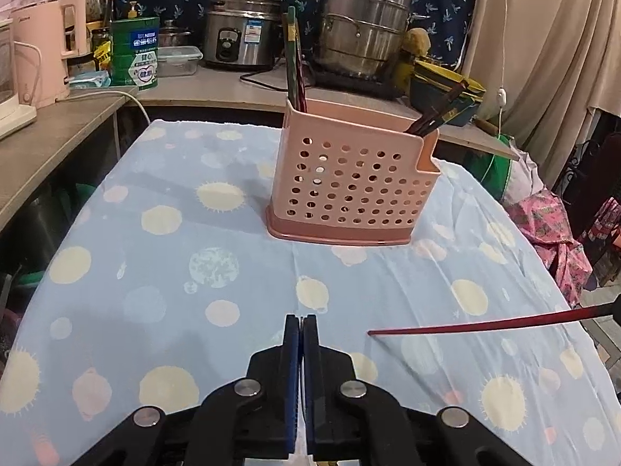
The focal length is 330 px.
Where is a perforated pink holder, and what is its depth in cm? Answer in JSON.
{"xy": [354, 181], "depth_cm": 33.1}
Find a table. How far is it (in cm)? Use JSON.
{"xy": [99, 298], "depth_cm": 25.8}
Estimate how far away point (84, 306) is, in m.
0.247
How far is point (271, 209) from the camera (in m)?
0.379
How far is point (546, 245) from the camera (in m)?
0.838
